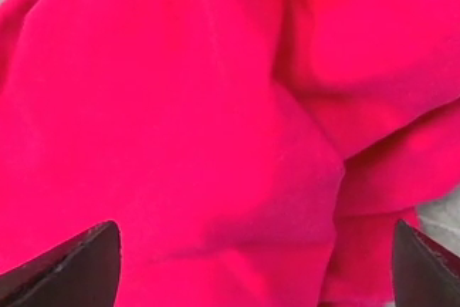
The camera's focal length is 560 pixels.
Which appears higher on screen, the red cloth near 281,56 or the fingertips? The red cloth near 281,56.
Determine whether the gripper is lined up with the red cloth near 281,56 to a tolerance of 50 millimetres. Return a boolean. True
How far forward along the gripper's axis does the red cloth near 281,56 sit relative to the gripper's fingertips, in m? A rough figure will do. About 0.04 metres.
